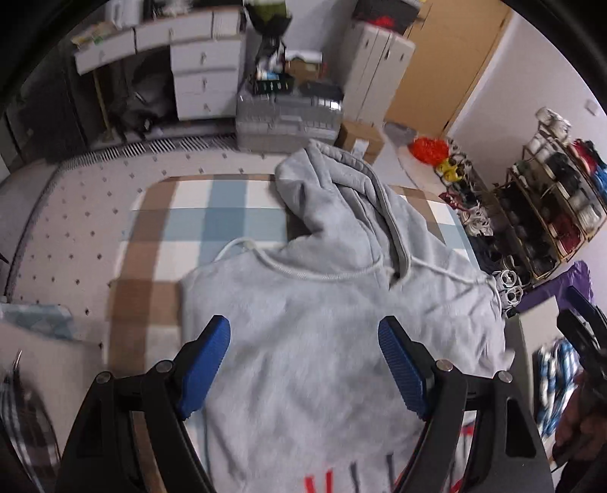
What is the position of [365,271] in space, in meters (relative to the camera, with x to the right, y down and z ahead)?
(0.078, 0.017, 0.284)

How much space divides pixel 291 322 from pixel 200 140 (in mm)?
1065

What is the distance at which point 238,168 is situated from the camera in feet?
2.929

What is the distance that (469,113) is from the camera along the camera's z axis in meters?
1.204

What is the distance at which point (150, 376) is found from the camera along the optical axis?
61 mm

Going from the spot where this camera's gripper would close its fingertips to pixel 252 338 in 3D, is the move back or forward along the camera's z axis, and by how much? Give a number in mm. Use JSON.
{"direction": "forward", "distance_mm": 92}

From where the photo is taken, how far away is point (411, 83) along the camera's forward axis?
1.157 metres

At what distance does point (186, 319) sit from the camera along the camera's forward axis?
213mm

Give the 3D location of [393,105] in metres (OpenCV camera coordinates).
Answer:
(0.666, -1.115, 1.351)

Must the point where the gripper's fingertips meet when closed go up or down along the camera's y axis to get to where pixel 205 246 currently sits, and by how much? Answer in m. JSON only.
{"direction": "up", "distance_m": 0.048}

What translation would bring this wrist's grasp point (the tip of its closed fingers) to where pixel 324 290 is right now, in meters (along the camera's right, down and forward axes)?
(0.025, 0.003, 0.135)

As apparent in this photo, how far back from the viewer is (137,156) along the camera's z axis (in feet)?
2.763

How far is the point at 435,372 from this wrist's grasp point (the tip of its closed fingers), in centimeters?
8.0

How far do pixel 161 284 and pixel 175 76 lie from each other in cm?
107.3

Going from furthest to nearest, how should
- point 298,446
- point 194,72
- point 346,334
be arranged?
point 194,72
point 346,334
point 298,446

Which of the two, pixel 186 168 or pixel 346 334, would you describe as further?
pixel 186 168

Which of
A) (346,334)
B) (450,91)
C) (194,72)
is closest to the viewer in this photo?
(346,334)

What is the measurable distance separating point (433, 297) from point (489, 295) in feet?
0.475

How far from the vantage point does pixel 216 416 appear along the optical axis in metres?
0.173

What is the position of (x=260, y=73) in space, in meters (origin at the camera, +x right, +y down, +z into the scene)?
(-0.156, -0.677, 0.649)

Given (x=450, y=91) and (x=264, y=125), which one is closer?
(x=264, y=125)

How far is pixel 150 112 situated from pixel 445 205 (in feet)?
4.511

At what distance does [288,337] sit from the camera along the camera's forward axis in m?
0.232

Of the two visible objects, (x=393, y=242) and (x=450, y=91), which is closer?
(x=393, y=242)

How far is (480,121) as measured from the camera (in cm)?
112.5

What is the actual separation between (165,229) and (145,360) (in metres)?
0.165

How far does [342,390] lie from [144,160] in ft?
3.812
